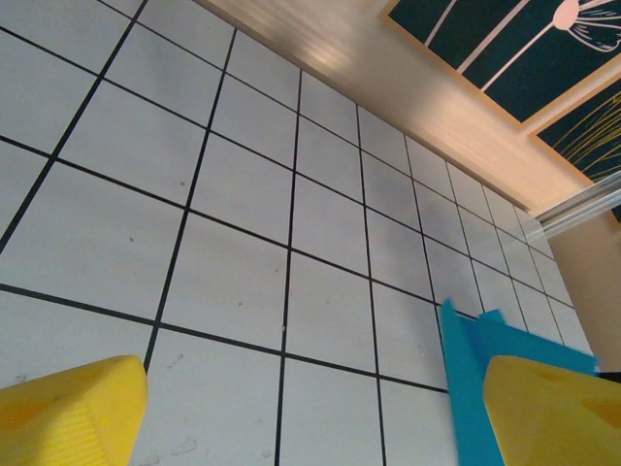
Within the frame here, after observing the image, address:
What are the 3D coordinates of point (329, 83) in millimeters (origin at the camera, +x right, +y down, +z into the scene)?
(31, -224, 567)

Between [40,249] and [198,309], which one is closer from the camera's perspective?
[40,249]

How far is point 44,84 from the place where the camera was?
29.5cm

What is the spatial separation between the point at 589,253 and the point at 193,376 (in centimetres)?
81.1

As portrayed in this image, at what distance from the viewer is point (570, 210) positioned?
0.792 meters

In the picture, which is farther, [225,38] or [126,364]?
[225,38]

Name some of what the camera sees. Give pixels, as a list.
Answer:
- paper plane (464, 383)

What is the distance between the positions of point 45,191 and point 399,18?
18.42 inches

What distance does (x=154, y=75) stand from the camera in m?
0.368

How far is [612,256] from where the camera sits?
0.721m

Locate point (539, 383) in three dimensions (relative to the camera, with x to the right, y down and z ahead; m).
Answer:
(0.045, 0.029, 0.075)

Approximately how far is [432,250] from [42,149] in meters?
0.428

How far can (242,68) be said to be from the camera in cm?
45.3

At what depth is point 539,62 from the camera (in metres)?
0.558

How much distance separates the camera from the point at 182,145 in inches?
13.61

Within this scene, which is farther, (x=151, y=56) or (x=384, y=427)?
(x=151, y=56)

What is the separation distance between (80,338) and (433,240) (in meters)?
0.422

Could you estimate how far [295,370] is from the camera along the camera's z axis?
30.1cm
